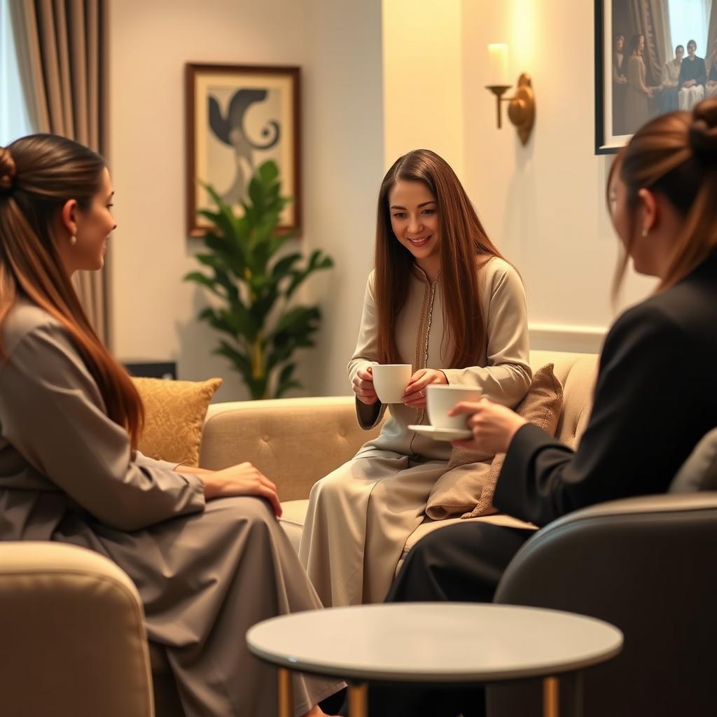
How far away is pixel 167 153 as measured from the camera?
604 centimetres

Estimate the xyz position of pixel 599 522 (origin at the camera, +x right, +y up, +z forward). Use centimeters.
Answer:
(36, -24, 168)

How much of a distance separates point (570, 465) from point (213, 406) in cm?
209

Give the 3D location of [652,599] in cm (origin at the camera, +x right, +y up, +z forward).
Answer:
(44, -36, 169)

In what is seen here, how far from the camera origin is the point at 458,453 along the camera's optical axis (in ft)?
9.80

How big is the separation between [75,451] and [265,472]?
167 centimetres

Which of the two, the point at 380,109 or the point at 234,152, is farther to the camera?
the point at 234,152

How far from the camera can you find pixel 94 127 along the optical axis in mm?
5629

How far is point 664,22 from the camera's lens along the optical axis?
3.57 metres

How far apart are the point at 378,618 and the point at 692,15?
255 cm

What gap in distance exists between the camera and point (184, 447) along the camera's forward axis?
11.8 feet

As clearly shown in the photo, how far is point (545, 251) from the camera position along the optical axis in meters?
4.30

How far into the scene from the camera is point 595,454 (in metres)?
1.78

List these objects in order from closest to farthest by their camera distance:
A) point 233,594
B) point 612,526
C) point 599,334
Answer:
point 612,526 < point 233,594 < point 599,334

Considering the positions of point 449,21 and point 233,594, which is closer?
point 233,594

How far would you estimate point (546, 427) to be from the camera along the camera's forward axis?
2.99 metres

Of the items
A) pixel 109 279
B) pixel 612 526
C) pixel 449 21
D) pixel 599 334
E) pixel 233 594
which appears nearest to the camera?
pixel 612 526

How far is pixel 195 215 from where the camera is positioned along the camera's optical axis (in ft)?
19.9

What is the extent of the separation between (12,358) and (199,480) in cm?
50

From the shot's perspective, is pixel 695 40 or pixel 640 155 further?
pixel 695 40

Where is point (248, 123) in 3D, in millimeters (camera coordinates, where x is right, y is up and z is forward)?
(-596, 1278, 6160)

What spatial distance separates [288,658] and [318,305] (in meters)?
4.89

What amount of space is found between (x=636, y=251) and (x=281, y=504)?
6.53ft
